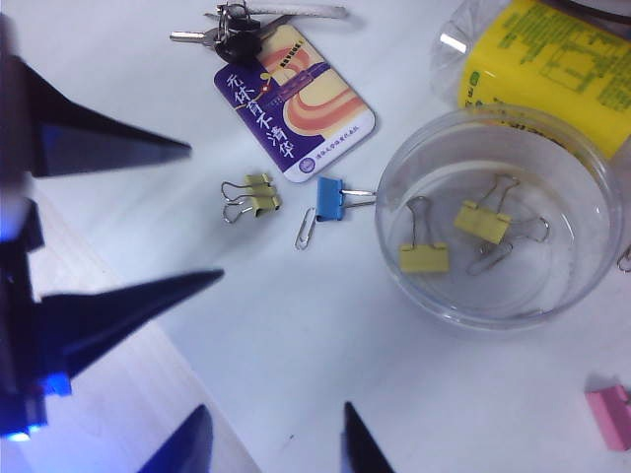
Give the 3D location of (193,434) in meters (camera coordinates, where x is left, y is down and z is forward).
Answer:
(0.023, 0.037, 0.083)

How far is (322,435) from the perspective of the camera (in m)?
0.236

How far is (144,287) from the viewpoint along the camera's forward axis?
19.7 cm

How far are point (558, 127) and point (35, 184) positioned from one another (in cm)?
34.4

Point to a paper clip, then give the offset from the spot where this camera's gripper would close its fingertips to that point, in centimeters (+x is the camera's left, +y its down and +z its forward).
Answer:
(303, 229), offset (0.2, -4.1, 17.9)

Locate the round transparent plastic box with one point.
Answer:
(395, 197)

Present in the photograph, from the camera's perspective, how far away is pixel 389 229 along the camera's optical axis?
26.1 centimetres

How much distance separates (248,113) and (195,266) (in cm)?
10.9

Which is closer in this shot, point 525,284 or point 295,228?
point 525,284

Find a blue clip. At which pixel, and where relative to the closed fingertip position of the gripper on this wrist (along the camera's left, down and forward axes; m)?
(331, 197), offset (-0.015, -0.060, 0.173)

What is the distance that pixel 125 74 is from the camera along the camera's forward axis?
13.68 inches

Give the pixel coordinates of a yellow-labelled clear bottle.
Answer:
[552,59]

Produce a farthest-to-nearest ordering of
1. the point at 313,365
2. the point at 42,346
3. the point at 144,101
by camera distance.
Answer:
the point at 144,101 > the point at 313,365 > the point at 42,346

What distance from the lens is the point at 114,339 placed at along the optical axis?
0.204 meters

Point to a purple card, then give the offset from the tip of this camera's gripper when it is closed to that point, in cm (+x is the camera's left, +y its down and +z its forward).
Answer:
(295,102), offset (0.8, -12.5, 20.3)

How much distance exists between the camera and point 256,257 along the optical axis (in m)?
0.276

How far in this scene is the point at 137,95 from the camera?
0.338 metres

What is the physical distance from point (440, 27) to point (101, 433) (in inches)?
14.53

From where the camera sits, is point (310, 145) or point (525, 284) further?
point (310, 145)

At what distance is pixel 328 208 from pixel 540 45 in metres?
0.135

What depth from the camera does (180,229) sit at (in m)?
0.295

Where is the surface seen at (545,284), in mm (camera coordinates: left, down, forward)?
(-117, 26, 234)
